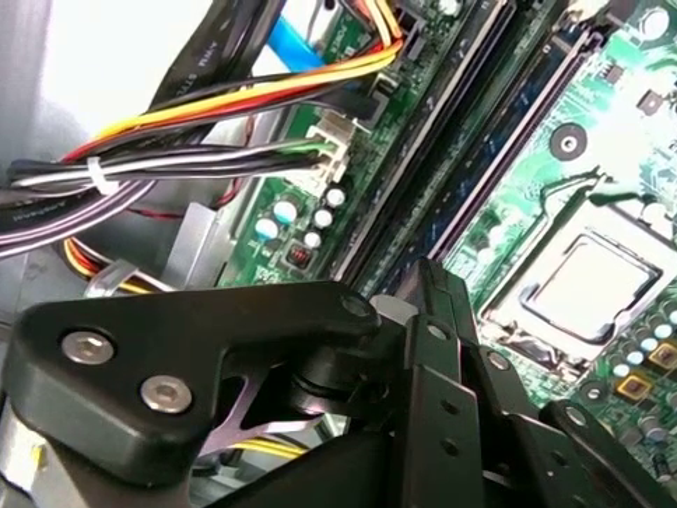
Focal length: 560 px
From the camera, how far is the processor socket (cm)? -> 19.6
